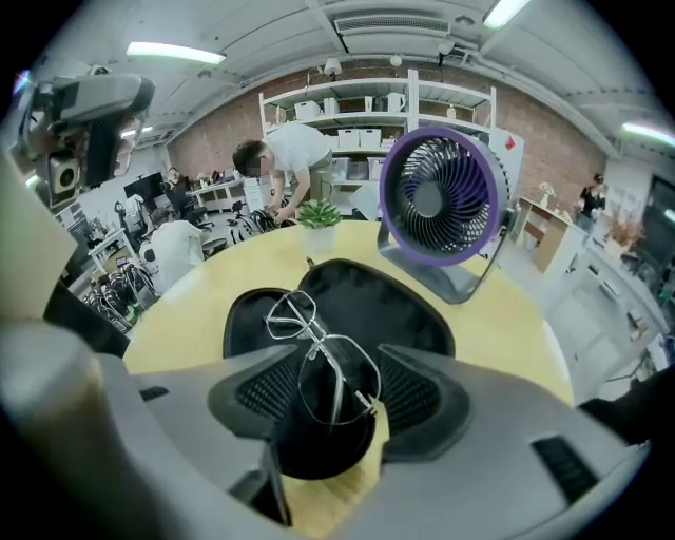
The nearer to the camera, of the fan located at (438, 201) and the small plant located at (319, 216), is the fan.
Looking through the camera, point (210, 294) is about 20 centimetres away.
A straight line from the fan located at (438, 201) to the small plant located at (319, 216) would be 16 centimetres long.
